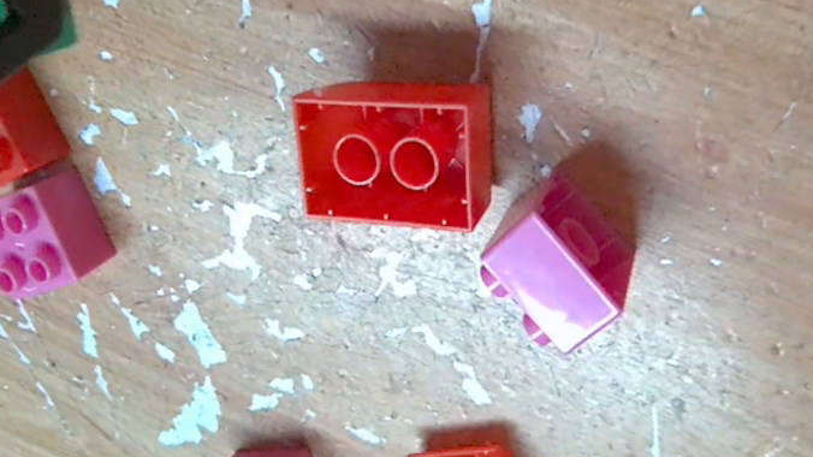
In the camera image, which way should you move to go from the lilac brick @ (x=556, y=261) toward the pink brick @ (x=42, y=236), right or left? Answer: Left.
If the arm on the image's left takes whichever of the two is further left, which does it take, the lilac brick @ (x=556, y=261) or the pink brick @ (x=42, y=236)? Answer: The pink brick.
